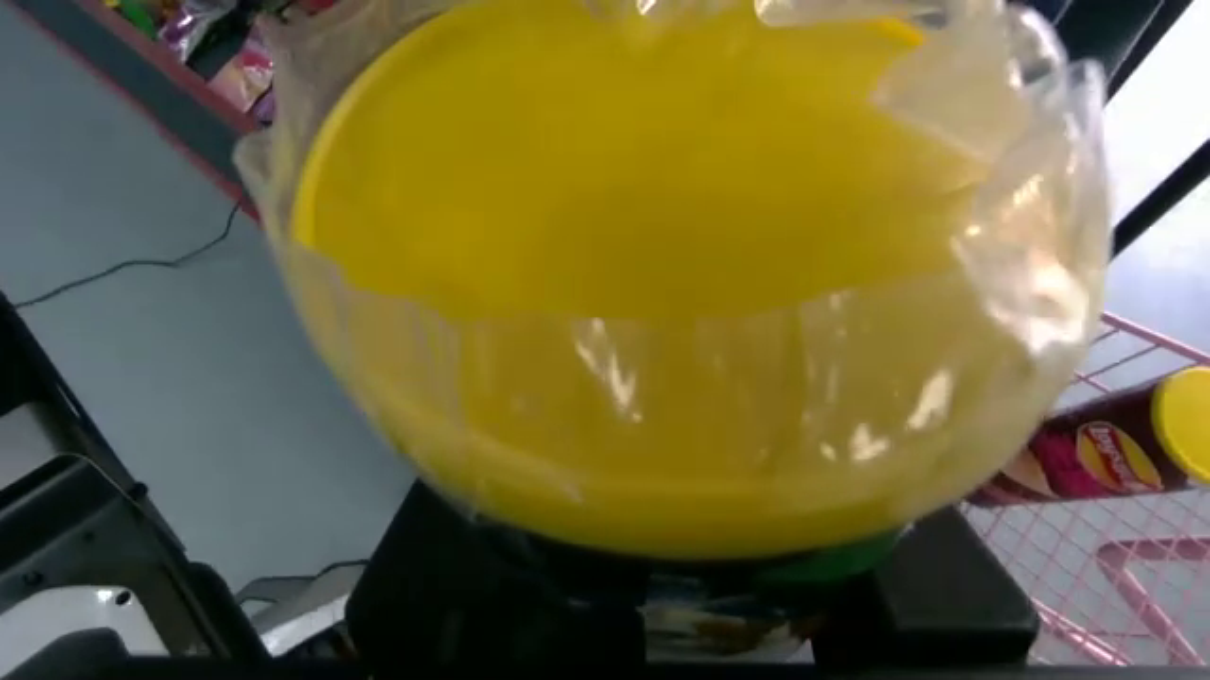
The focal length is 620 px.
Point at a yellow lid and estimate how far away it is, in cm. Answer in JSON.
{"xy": [1178, 408], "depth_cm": 35.7}
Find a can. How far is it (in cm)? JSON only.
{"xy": [1123, 444], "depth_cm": 38.2}
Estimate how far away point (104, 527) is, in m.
0.39
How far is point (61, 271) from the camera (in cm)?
149.0
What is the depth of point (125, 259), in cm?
148.6
